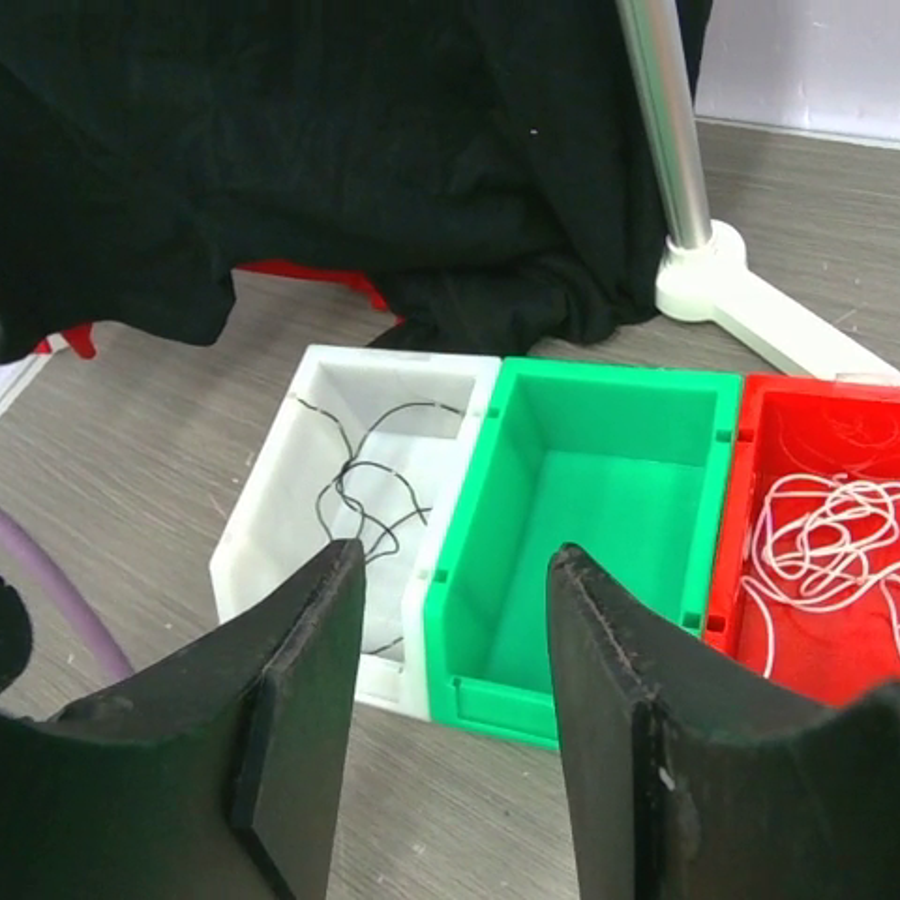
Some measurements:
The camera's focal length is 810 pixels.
(1) Which way is the metal pole from the gripper, left or right?
Solution: Right
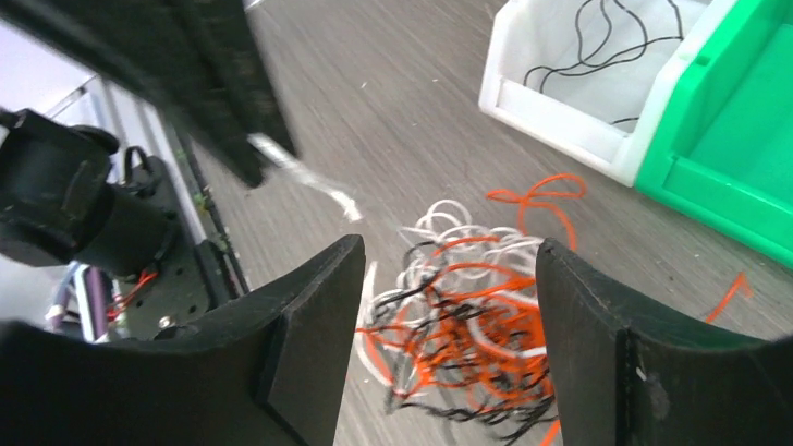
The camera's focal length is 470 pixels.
(2) Which way is the green bin @ (783, 159) from the gripper, left or right?
Solution: Right
